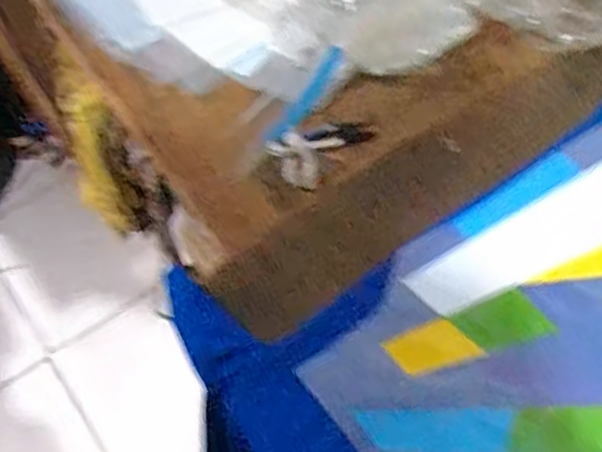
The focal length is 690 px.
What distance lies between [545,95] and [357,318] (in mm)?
377

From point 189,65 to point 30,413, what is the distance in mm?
992

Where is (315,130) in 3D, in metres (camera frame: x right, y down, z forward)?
(0.018, -0.109, 0.784)

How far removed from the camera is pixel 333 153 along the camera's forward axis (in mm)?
778

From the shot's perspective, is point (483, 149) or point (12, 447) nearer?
point (483, 149)

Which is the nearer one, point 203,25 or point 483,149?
point 483,149

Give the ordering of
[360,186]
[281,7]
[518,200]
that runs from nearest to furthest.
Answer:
[518,200] → [360,186] → [281,7]

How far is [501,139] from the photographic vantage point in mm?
771

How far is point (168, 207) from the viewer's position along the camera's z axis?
0.862 m

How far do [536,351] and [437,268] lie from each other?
0.117m

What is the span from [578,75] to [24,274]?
1302mm

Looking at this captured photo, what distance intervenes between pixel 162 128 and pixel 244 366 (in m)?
0.353

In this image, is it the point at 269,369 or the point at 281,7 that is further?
the point at 281,7

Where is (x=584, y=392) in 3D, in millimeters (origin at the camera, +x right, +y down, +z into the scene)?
(251, 148, 590)

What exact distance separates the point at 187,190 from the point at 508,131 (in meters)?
0.384

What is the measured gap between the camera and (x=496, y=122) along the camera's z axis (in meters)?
0.784

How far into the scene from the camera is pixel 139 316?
58.84 inches

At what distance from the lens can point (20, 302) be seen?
1609mm

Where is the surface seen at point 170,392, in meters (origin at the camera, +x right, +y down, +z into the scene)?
(-0.281, 0.361, 1.517)

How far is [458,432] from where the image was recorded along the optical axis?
0.593 metres

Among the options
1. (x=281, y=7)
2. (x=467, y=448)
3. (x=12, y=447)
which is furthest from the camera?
(x=12, y=447)

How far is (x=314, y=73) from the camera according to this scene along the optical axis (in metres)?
0.811

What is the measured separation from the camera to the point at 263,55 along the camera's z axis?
86.7cm
